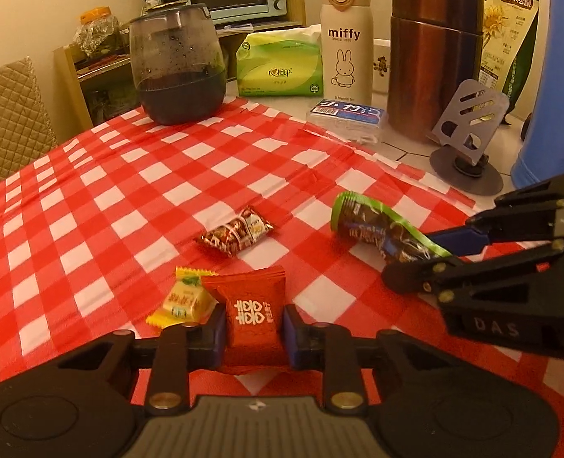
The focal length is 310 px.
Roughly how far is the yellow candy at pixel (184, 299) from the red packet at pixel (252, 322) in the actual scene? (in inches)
approximately 2.2 in
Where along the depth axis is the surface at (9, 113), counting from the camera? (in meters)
approximately 0.635 m
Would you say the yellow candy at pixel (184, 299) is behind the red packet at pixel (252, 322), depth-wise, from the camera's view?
yes
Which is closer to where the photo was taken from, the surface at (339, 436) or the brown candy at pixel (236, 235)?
the surface at (339, 436)
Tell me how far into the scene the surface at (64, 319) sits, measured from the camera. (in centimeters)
approximately 16.9 cm
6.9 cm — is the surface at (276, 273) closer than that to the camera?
no
